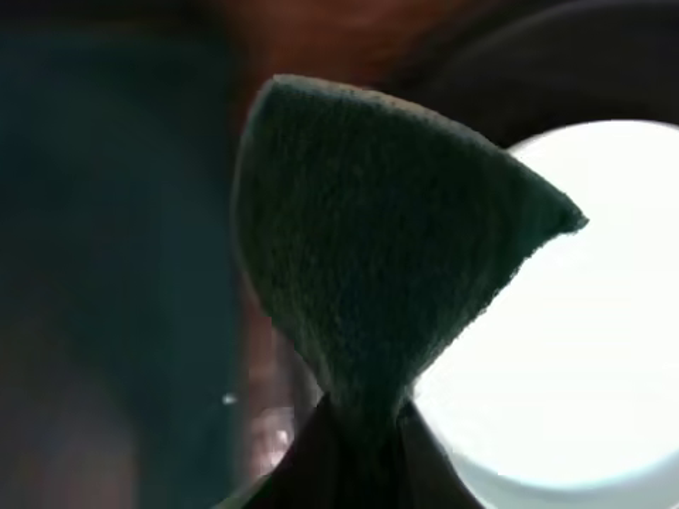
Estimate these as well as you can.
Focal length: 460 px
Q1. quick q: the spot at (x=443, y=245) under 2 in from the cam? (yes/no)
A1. no

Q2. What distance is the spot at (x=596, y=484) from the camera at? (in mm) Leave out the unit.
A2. 218

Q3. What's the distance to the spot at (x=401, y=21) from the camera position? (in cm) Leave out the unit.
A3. 19.3

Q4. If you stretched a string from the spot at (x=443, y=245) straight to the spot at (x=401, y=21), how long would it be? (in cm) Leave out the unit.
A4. 15.3

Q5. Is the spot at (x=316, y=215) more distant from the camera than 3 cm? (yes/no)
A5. yes

